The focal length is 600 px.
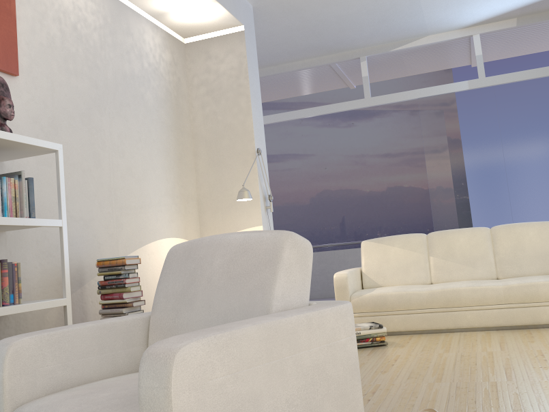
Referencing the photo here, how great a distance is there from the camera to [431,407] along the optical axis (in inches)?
111

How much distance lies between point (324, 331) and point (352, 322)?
19cm

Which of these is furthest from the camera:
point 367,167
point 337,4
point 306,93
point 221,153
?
point 367,167

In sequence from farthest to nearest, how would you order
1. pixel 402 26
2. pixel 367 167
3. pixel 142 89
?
1. pixel 367 167
2. pixel 402 26
3. pixel 142 89

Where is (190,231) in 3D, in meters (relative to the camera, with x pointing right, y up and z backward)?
(-0.86, -0.26, -6.23)

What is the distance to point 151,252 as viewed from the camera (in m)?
5.44

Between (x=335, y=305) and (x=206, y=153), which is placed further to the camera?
(x=206, y=153)

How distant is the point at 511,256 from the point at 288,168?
825 centimetres

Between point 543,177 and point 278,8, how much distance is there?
13.1ft

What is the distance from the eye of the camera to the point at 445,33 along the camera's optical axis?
8.24 m

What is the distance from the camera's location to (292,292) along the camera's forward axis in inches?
80.7

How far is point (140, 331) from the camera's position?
2324 mm

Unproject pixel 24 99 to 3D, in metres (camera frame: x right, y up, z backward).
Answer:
(-1.70, 0.72, -4.07)

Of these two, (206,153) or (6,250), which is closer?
(6,250)

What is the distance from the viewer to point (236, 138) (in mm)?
6362

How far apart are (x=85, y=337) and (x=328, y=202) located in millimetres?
11691

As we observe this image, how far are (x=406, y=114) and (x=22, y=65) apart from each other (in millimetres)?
11772

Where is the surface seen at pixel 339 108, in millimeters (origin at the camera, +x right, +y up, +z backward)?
(941, 1408, -8672)

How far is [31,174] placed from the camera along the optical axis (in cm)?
406

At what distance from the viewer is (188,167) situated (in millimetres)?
6353

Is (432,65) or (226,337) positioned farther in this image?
(432,65)

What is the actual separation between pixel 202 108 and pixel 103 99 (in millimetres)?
1676

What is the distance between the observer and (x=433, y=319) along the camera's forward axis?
16.7ft
